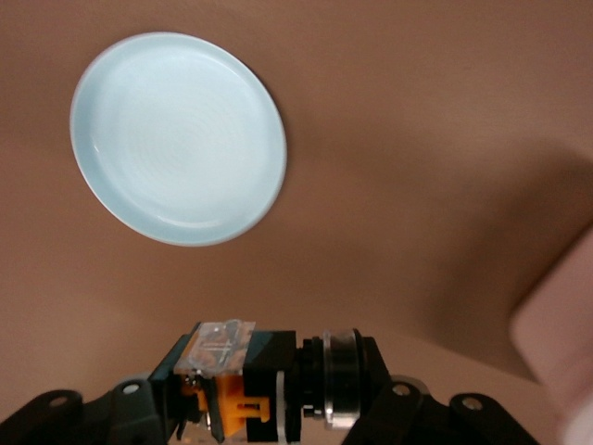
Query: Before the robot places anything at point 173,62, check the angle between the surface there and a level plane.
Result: 12 degrees
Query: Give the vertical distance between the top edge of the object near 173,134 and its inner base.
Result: 17 mm
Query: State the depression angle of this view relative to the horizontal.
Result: 66 degrees
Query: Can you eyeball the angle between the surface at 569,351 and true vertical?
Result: 10 degrees
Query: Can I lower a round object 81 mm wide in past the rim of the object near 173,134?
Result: yes
